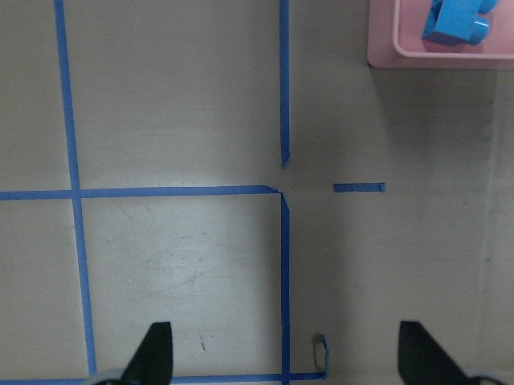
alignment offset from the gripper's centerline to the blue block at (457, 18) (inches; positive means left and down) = -7, -8
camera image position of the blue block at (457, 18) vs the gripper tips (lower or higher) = higher
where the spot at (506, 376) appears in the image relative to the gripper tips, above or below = below
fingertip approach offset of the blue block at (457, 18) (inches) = 10
